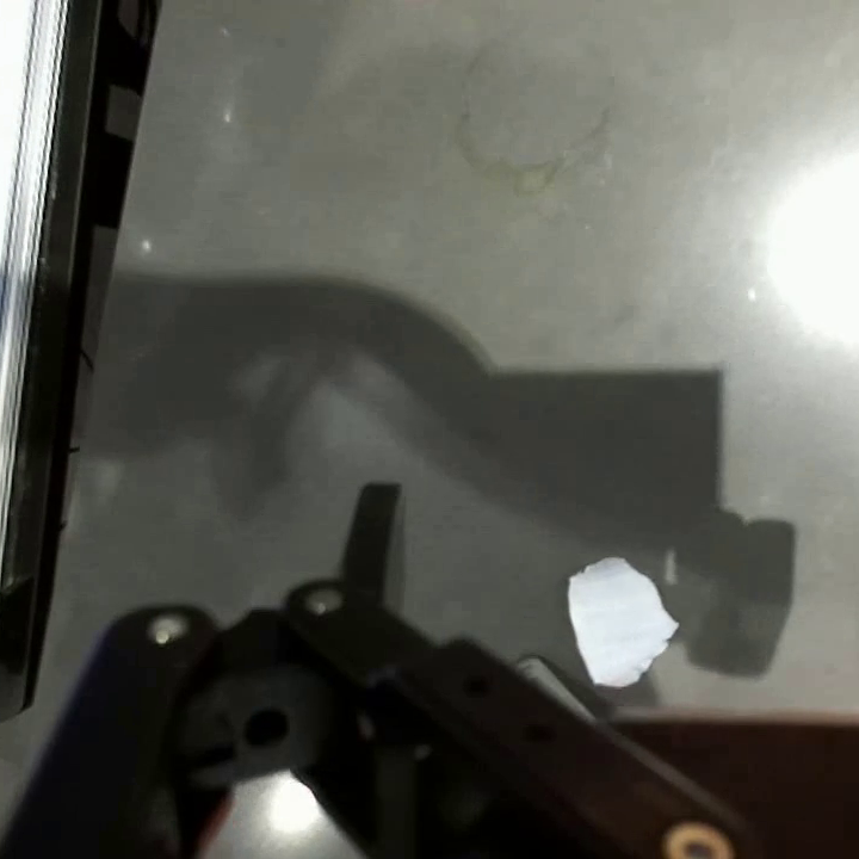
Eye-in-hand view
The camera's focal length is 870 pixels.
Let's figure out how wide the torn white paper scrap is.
3.4 cm

